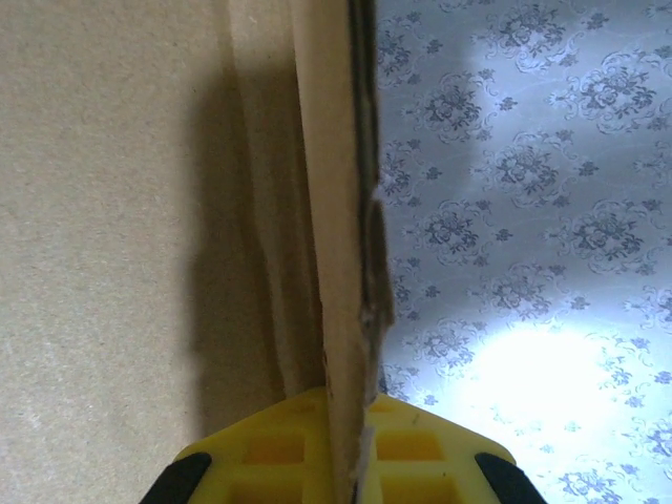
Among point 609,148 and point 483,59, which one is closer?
point 609,148

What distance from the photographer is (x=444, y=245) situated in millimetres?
399

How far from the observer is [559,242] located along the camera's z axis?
0.358m

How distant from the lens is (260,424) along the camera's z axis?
75 millimetres

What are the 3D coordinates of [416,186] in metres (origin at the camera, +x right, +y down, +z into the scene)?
(0.077, -0.065, 0.402)

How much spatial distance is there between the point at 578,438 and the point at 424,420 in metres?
0.386

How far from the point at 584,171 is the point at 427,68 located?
166mm

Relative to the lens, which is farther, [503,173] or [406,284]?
[406,284]

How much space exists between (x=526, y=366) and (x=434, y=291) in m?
0.110

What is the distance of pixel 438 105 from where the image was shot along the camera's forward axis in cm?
38.3

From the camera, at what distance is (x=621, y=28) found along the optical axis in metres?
0.320

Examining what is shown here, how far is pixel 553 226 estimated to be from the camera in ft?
1.173

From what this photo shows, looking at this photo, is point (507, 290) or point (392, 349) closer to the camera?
point (507, 290)

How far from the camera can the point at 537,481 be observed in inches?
15.44

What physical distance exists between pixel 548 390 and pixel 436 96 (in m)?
0.293

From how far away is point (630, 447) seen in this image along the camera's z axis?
0.356 m

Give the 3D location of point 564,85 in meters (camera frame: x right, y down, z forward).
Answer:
(0.190, -0.140, 0.340)

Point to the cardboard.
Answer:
(341,316)
